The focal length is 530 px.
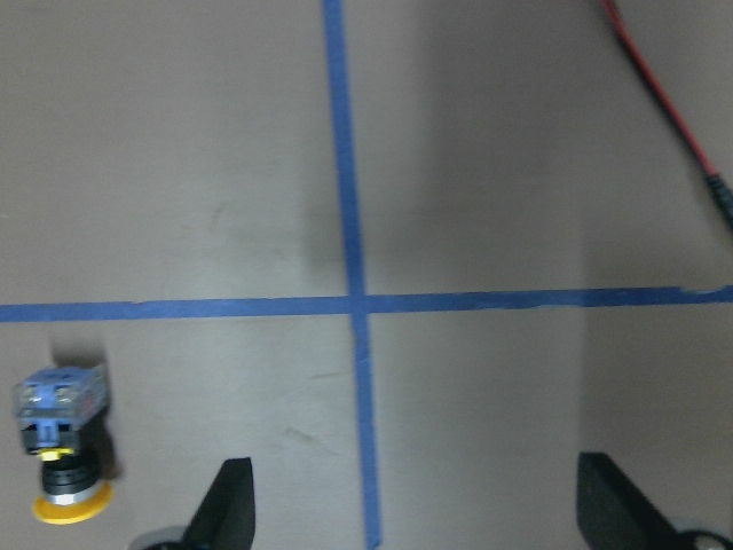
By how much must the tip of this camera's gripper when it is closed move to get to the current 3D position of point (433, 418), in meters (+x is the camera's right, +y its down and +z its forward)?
(0.023, 0.020, 0.130)

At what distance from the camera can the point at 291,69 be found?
25.5cm

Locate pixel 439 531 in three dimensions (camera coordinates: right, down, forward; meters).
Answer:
(0.040, 0.145, 0.303)

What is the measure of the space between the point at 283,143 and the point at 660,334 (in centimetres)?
22.1

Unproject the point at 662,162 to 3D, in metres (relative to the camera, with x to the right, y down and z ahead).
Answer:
(0.147, -0.058, 0.266)

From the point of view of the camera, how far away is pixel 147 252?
0.889ft

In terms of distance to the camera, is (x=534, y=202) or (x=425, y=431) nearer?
(x=534, y=202)

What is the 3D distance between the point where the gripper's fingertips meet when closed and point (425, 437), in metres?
0.137

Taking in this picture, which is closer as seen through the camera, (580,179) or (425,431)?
(580,179)

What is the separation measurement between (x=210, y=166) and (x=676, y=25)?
0.236 m

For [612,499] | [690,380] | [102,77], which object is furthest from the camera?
[690,380]

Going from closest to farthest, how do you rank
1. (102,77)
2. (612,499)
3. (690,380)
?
1. (612,499)
2. (102,77)
3. (690,380)

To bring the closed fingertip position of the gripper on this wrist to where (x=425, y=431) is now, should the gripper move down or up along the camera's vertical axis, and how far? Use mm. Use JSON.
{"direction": "down", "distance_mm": 27}

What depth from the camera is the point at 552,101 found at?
0.853 feet

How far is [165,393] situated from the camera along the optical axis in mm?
284

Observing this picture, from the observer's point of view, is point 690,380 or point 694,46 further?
point 690,380

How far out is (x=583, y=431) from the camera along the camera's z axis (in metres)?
0.293

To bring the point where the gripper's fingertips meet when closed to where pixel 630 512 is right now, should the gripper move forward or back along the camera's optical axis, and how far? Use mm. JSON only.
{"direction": "back", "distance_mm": 45}

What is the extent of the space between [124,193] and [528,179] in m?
0.202

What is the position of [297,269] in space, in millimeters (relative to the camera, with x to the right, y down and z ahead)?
(-37, -4, 274)

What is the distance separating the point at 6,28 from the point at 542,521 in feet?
1.239

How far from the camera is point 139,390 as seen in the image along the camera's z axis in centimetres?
28.3

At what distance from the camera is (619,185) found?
0.268m

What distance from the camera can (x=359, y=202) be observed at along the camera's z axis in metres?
0.268

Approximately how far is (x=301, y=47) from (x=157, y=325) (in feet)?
0.519

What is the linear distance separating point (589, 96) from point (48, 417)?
316mm

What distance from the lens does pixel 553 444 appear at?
29.4 cm
